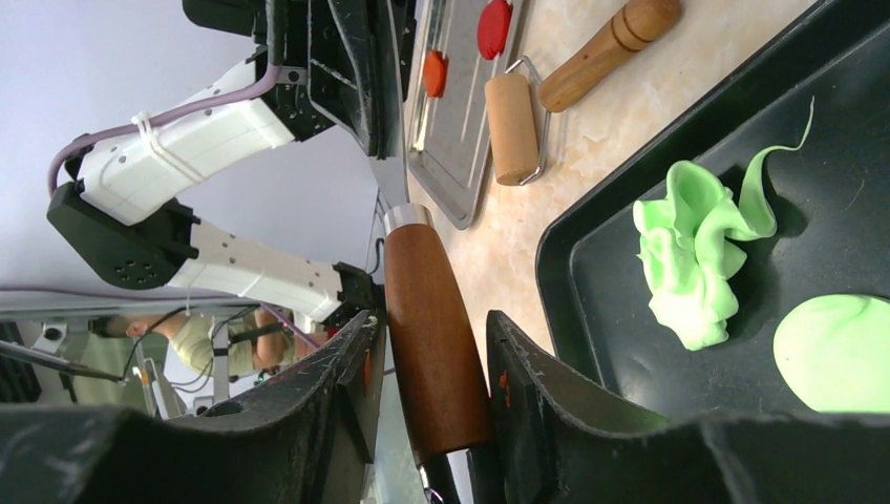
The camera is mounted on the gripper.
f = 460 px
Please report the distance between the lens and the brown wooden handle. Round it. Approximately 13 cm.
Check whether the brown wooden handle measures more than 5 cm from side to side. No.
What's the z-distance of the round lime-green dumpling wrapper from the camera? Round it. Approximately 20 cm.
